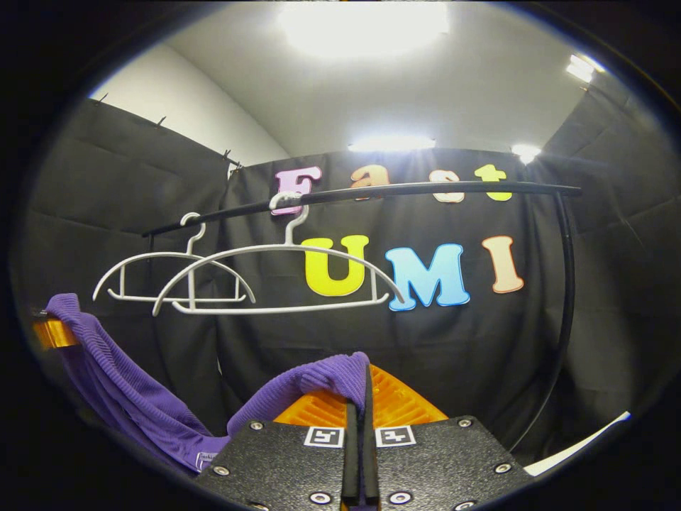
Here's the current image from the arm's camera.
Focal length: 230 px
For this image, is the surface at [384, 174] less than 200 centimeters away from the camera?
yes

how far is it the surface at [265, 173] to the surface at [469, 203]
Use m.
1.142

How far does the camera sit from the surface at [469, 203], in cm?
96.7

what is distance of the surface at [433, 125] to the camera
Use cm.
218.7

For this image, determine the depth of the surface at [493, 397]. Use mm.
677

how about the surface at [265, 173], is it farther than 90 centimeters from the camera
yes

